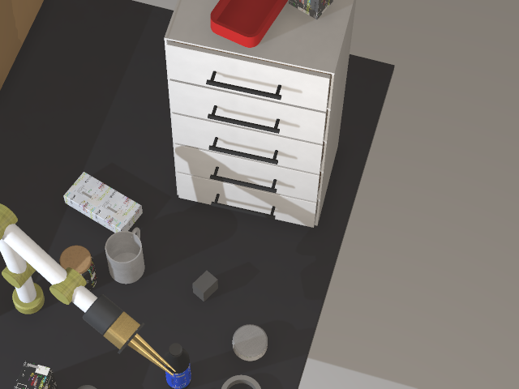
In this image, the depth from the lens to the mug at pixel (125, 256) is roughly 323 cm.
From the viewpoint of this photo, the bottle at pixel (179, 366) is 294 cm away.
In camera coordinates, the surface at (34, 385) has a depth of 293 cm.
